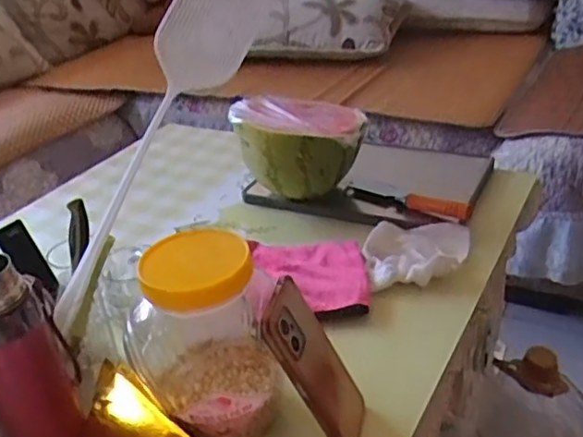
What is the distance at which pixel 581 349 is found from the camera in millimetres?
1281

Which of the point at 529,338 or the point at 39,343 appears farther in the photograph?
the point at 529,338

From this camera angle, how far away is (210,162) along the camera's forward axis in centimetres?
112.3

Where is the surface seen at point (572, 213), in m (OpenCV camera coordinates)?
(0.537, -0.009, 1.182)

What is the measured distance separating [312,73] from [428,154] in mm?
985

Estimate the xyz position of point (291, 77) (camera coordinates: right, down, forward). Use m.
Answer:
(0.000, -0.447, 1.959)

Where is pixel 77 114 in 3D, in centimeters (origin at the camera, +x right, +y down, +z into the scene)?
(-59.7, -29.1, 172.0)

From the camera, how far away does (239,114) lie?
88.9 centimetres

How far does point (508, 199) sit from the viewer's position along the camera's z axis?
885 mm

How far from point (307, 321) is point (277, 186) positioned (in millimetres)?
373

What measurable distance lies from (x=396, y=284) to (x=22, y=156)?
3.689ft

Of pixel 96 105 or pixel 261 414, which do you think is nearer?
pixel 261 414

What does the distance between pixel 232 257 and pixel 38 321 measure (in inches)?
6.79

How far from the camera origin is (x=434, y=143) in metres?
1.346

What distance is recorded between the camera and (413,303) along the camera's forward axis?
727 millimetres

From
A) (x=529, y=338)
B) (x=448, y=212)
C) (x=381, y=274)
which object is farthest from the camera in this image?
(x=529, y=338)

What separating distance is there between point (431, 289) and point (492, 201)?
0.678 feet

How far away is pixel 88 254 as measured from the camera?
63.9cm

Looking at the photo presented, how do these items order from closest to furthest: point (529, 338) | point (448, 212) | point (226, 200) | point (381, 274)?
point (381, 274), point (448, 212), point (226, 200), point (529, 338)

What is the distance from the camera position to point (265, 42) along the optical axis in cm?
179.9

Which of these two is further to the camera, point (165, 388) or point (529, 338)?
point (529, 338)

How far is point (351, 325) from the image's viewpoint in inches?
27.42

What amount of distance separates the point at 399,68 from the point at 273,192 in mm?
778
